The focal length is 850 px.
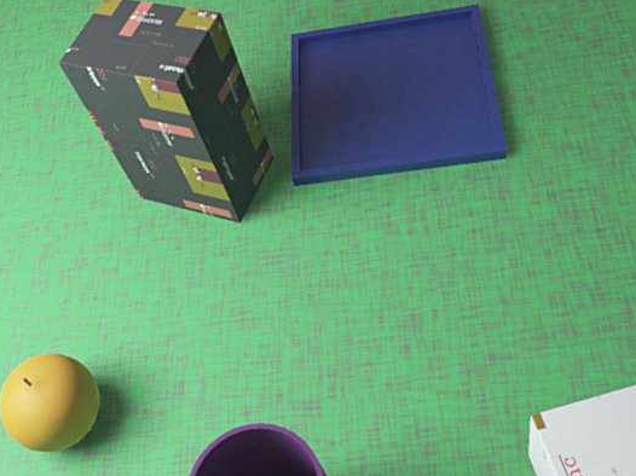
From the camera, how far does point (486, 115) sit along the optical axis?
0.671m

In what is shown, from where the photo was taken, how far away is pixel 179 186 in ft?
2.124

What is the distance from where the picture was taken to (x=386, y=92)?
703 mm

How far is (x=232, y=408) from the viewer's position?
1.897ft

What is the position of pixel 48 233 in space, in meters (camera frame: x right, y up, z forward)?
(-0.221, 0.003, 0.691)

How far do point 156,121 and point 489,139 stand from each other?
25.4 centimetres

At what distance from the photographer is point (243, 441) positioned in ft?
1.544

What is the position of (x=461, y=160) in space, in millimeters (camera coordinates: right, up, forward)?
(108, 59, 648)

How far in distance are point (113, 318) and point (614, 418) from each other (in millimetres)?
357

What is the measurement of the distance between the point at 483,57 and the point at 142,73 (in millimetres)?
294

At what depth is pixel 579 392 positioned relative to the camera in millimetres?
543

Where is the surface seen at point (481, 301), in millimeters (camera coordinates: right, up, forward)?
(111, -43, 588)

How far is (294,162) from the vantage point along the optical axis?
26.42 inches

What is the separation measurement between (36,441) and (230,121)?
25.3cm

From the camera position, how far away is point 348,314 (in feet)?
1.972

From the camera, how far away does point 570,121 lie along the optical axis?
0.657 m
